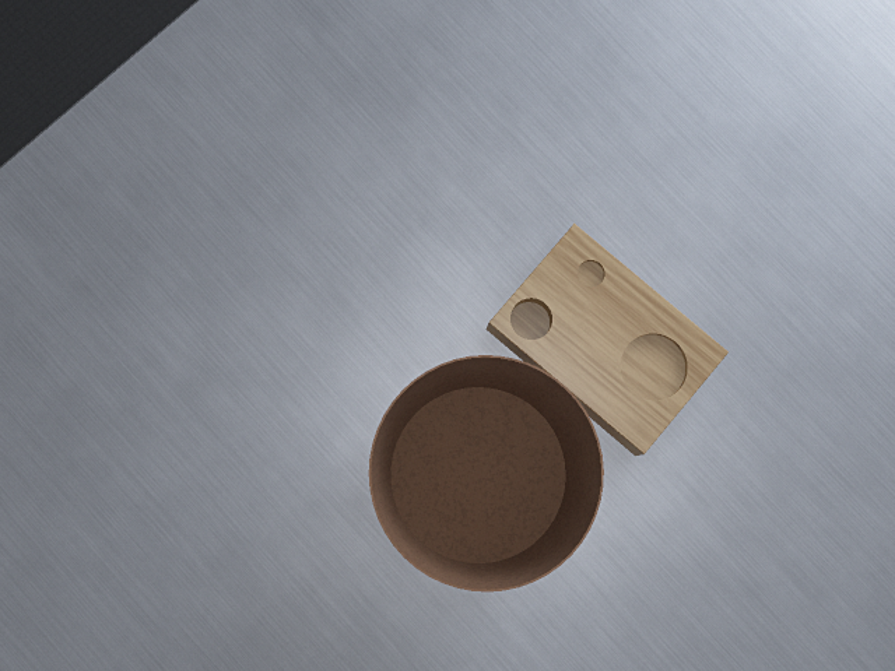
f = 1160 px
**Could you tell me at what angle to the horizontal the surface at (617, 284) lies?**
0 deg.

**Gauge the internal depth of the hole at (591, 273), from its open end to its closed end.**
4 mm.

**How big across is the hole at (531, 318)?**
24 mm.

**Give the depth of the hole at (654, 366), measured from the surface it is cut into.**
5 mm.

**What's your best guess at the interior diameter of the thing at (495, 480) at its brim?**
117 mm.

